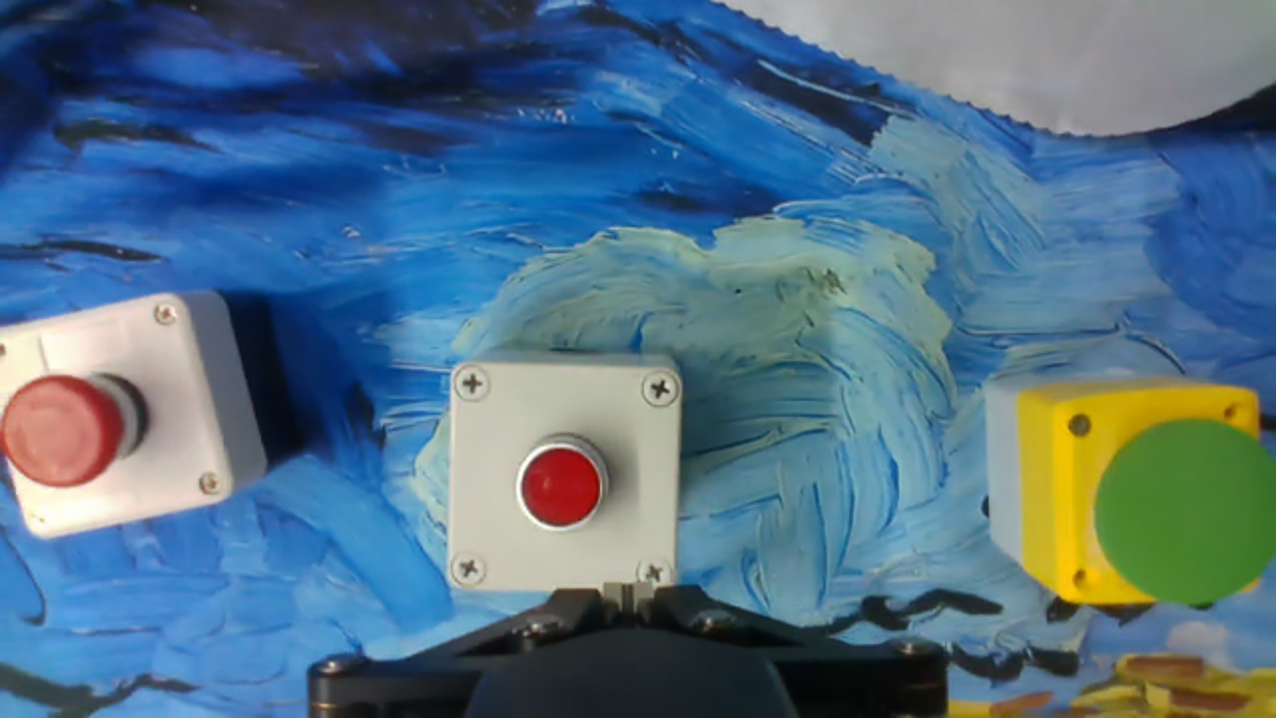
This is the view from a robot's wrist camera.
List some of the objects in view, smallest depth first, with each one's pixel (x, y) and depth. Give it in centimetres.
1. white box red button: [565, 467]; 27.5 cm
2. white box red button: [126, 411]; 28.9 cm
3. white fabric: [1063, 66]; 34.9 cm

